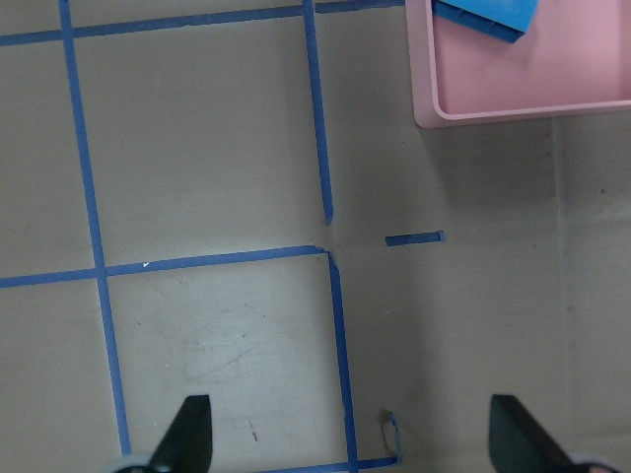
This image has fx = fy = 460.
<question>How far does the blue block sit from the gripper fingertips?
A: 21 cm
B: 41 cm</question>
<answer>B</answer>
